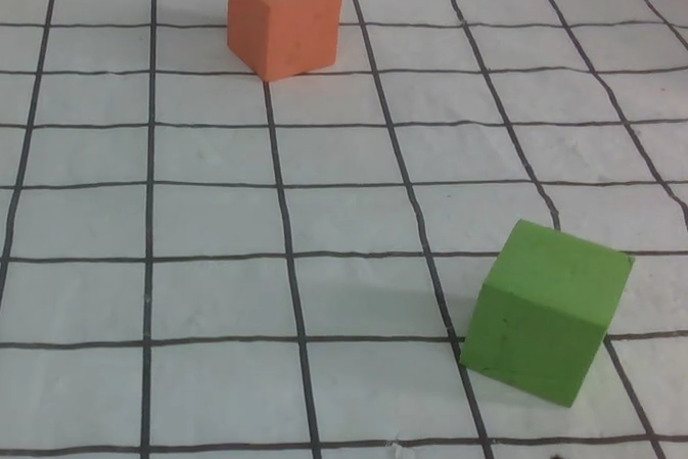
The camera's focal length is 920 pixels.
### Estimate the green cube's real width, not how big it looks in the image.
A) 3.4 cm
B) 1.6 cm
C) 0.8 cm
A

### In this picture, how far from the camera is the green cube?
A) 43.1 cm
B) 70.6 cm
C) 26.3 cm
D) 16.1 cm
C

